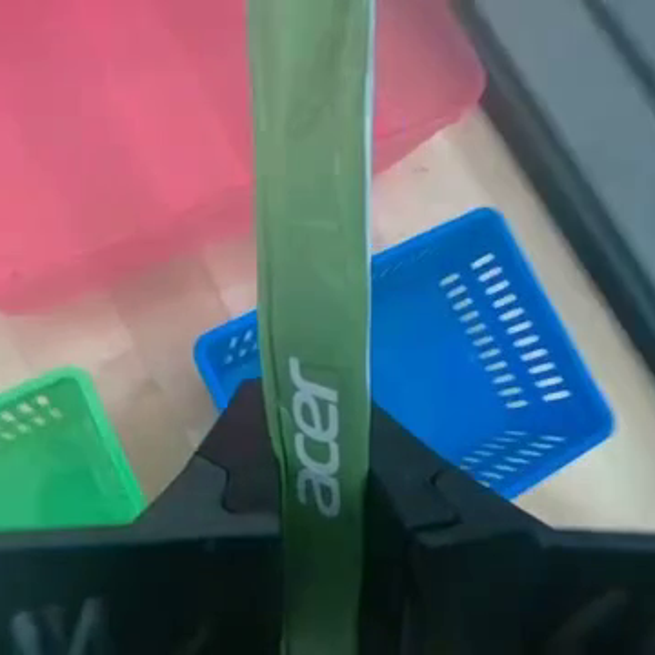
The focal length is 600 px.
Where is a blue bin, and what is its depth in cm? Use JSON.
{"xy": [481, 375], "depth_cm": 30.3}
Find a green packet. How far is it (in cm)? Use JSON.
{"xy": [315, 357], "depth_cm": 6.9}
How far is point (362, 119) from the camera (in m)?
0.062
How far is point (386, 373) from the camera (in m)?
0.295
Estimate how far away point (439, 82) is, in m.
0.295
